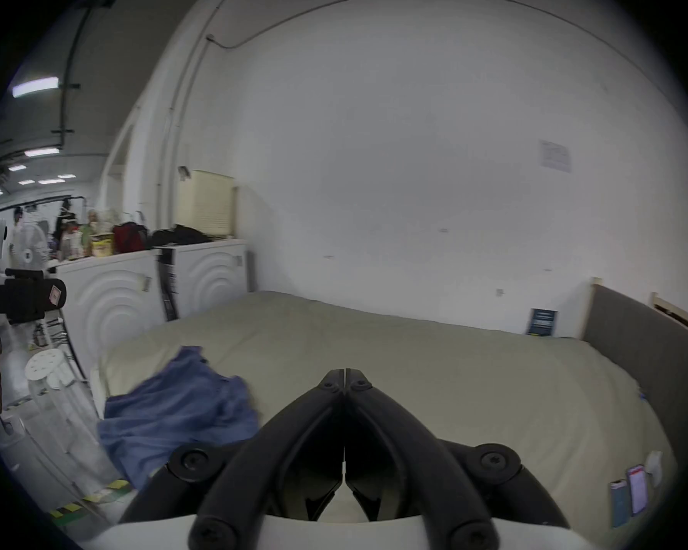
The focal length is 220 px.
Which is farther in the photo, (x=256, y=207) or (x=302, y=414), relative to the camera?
(x=256, y=207)

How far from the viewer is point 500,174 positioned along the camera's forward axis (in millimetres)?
861

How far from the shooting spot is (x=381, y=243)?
1.176 metres

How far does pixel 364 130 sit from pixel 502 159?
2.600ft

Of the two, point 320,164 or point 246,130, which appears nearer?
point 320,164

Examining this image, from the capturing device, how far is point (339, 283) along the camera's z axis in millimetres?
1309

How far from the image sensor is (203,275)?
1.110 m

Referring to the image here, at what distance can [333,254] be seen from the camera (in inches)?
51.23

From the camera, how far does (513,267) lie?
90.5 cm

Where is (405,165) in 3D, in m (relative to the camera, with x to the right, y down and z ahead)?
(0.331, -0.592, 1.056)

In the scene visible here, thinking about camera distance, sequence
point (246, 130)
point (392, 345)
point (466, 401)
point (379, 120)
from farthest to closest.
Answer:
point (246, 130)
point (379, 120)
point (392, 345)
point (466, 401)

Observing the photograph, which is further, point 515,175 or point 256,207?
point 256,207

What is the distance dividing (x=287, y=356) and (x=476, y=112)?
149.3 cm

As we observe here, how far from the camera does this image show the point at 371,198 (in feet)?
3.807

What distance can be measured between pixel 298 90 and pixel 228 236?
1225mm

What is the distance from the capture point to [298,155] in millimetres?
1298

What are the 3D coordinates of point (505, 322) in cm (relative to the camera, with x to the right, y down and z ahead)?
(87.2, 24.9, 95.0)

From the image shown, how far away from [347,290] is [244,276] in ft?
2.397

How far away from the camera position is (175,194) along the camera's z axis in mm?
1508

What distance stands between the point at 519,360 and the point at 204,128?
2908mm

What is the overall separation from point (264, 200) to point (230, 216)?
315 millimetres

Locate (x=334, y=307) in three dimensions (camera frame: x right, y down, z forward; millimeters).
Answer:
(-52, 179, 1194)

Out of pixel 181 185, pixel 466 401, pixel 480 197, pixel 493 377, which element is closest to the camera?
pixel 466 401
